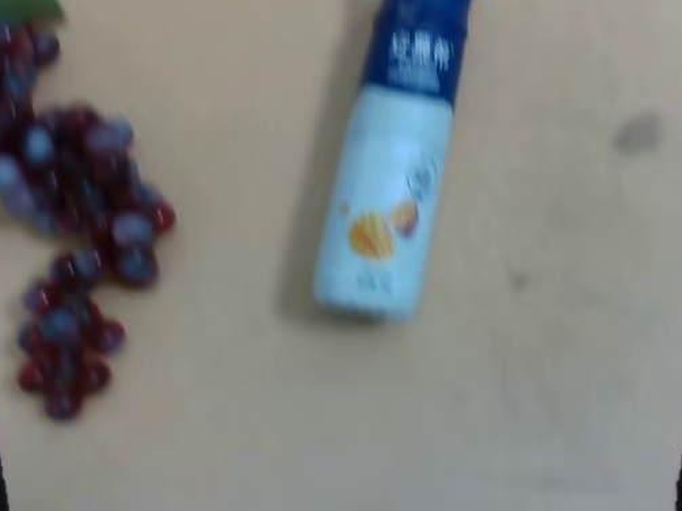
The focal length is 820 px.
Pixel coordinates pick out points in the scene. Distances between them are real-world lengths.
- Distance (the point at column 566, row 106, the point at column 171, row 27): 209 mm
- camera depth of the point at column 320, row 292: 375 mm
- the point at column 198, row 255 distance from viewpoint: 422 mm
- real distance the point at column 198, row 255 to the point at column 320, row 292: 81 mm
- the point at column 566, row 106 camera depth: 419 mm
- line length the point at column 655, row 251 to the point at column 642, row 138: 56 mm
- depth reading for the point at column 642, row 138: 413 mm
- range to the point at column 578, row 61: 422 mm
